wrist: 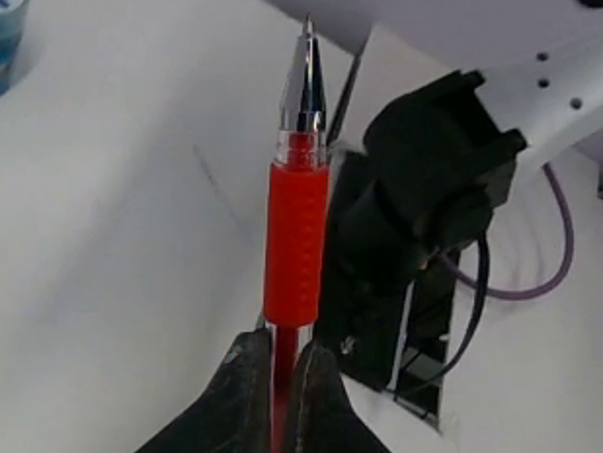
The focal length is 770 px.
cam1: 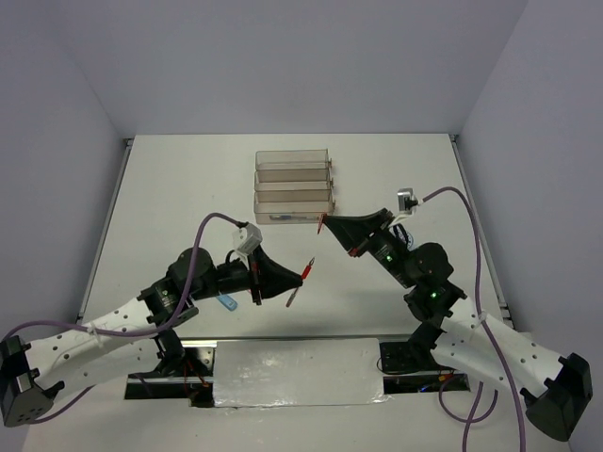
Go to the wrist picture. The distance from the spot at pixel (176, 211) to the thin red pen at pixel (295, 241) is thirty-seven centimetres.
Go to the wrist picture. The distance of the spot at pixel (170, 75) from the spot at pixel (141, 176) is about eleven centimetres.
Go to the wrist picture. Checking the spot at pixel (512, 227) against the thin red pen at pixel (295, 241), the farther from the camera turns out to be the spot at pixel (512, 227).
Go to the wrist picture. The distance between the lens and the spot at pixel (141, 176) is fifty centimetres.
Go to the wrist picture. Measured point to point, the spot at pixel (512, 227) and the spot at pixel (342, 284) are twenty-two centimetres apart.
